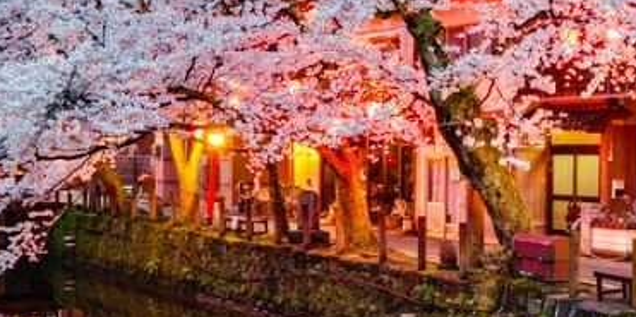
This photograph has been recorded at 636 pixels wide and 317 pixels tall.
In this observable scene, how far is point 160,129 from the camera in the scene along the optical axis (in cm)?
2105

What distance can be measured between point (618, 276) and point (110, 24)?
1010cm

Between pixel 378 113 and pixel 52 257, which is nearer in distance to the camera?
pixel 378 113

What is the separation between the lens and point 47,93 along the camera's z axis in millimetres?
19804

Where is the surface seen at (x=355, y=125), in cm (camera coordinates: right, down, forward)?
(64, -55, 1991)

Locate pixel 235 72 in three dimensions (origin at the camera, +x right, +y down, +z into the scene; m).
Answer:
(-1.52, -1.58, 21.66)

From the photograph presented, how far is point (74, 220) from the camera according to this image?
39332 millimetres

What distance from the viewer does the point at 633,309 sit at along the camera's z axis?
15.6 m

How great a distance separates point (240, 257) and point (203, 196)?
43.3ft

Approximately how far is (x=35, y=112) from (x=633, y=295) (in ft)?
33.4

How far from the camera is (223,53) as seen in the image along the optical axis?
20.9 meters

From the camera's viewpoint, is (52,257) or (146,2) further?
(52,257)

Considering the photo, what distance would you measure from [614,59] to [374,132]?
5.06 m

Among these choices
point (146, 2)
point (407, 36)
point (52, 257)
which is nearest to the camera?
point (146, 2)

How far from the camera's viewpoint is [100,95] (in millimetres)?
20048

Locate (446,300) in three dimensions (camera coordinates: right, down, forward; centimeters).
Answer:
(218, 240, 1993)

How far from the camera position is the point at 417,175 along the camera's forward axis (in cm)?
3171

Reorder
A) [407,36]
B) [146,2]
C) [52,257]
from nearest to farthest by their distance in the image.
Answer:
[146,2], [407,36], [52,257]

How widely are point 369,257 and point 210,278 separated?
6513 millimetres

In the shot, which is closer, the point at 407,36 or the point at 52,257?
the point at 407,36

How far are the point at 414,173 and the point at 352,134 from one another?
12.8 meters

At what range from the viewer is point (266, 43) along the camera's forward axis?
73.5 feet

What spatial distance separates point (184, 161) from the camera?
31.8m
